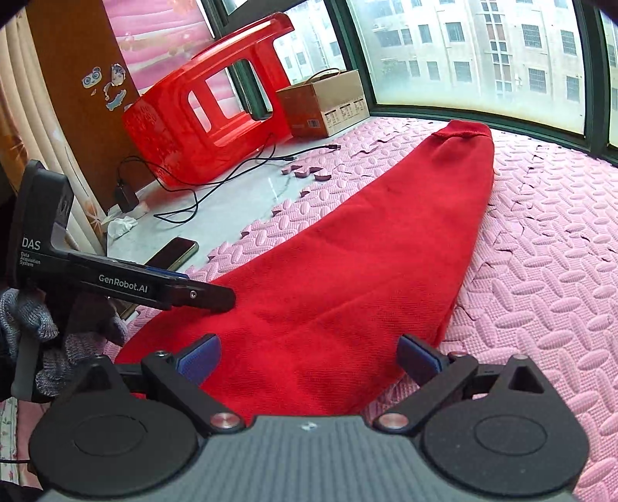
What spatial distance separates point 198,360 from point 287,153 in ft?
2.003

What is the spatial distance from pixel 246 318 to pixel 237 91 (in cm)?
121.6

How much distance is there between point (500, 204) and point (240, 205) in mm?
394

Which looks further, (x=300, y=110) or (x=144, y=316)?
(x=300, y=110)

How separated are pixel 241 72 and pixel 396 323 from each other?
1.242m

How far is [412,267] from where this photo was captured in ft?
0.632

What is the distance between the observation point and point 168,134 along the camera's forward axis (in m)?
0.537

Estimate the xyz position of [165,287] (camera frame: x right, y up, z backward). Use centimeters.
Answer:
(-9.0, -1.3, -16.5)

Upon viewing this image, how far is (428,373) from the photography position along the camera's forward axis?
93 mm

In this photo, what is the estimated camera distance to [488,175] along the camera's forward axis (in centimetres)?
24.2

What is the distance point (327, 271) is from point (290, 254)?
40 mm

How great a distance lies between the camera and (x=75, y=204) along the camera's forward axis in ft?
1.901

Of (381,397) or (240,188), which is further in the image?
(240,188)

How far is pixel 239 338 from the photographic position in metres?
0.184

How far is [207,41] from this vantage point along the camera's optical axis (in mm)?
867

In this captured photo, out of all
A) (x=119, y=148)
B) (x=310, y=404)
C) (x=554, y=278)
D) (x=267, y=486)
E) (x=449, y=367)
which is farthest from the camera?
(x=119, y=148)

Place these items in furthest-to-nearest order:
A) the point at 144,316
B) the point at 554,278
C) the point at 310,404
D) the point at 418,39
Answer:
the point at 418,39
the point at 144,316
the point at 554,278
the point at 310,404

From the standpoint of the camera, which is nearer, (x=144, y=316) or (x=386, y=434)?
(x=386, y=434)

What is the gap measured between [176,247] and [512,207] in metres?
0.457

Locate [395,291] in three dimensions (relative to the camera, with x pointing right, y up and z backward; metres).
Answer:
(0.056, -0.015, -0.179)

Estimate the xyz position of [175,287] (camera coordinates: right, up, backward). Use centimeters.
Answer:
(-8.6, -1.3, -17.2)

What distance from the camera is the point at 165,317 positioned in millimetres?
197

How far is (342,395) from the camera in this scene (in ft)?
0.468
